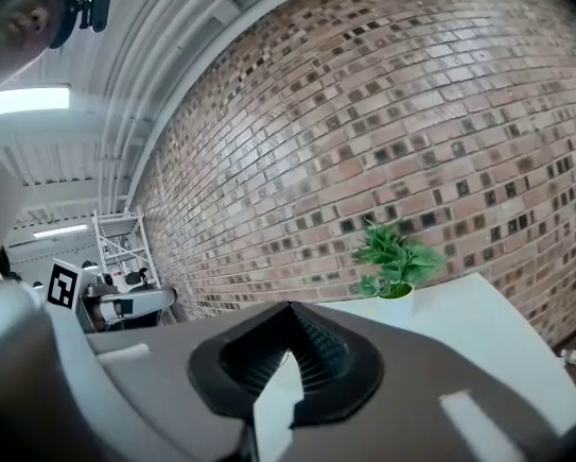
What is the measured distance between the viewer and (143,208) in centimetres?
165.2

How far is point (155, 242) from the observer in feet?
5.11

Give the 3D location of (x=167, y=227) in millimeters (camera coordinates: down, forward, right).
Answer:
(-21, 1287, -1116)

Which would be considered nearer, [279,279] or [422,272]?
[422,272]

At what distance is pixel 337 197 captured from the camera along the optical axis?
53.6 centimetres

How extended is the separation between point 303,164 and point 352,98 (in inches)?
11.85

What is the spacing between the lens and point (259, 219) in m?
0.72

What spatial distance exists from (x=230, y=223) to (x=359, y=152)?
2.237 ft

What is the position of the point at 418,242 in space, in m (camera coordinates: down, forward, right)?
(0.041, 0.429, 0.419)

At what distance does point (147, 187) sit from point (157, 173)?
386 mm

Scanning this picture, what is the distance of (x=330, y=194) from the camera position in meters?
0.55

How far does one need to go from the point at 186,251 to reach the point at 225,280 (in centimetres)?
48.5

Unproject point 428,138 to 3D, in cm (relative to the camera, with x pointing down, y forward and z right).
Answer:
(-28.3, 35.2, 43.3)

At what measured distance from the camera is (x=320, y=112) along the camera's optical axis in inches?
19.64

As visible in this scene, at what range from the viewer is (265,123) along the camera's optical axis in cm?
61.9

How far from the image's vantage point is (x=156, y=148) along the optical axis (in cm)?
123.4

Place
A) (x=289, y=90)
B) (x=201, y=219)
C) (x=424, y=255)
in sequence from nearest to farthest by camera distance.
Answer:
(x=424, y=255)
(x=289, y=90)
(x=201, y=219)

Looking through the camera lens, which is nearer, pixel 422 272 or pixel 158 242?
pixel 422 272

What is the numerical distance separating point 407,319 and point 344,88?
2.528 feet

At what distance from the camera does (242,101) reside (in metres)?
0.66

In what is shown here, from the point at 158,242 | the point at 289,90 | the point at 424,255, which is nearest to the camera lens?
the point at 424,255

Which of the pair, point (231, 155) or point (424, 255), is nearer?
point (424, 255)

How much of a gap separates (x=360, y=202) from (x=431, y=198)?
0.757 ft
